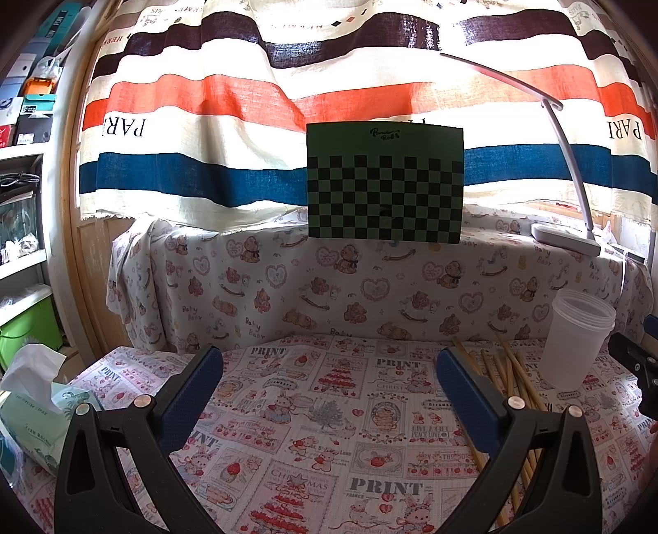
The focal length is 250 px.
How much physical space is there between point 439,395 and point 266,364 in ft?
0.70

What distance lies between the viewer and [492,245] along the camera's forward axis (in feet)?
0.88

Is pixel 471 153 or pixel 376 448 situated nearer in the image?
pixel 376 448

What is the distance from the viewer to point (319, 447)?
6.85 inches

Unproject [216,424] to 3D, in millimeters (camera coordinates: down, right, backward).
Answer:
(143, -105, -193)

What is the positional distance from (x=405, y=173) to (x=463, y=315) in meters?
0.20

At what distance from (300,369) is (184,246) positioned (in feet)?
0.86

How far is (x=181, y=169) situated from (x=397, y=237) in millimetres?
312

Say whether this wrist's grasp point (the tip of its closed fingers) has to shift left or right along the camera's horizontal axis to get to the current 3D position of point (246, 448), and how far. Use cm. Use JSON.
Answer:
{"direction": "left", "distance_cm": 6.7}

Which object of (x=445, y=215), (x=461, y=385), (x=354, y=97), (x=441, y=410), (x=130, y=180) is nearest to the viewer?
(x=461, y=385)

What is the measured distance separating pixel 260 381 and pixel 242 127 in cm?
33.1

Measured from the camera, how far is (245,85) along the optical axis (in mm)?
262

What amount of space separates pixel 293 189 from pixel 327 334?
21.2 centimetres

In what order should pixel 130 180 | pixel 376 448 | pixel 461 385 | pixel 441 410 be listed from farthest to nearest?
pixel 130 180 → pixel 441 410 → pixel 376 448 → pixel 461 385

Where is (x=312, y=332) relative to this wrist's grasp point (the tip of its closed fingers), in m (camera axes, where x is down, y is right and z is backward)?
(0.047, -0.020, -0.221)

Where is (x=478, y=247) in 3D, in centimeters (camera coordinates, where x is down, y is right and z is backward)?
(-3.3, 18.7, -27.3)

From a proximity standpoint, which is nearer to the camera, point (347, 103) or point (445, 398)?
point (445, 398)

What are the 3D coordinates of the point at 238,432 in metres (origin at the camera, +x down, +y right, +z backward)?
(0.141, -0.080, -0.184)

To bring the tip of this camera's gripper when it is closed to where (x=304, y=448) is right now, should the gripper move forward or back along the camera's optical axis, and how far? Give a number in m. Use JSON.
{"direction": "forward", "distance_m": 0.041}

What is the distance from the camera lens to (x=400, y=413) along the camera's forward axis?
8.15 inches

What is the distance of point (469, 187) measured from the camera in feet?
1.17

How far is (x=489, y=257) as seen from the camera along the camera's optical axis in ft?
0.90

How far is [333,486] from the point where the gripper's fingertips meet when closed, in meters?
0.12

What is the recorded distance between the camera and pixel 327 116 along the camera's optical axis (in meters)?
0.30

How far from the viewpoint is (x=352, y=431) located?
7.49 inches

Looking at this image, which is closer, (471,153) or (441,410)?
(441,410)

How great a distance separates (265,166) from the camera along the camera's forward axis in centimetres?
31.8
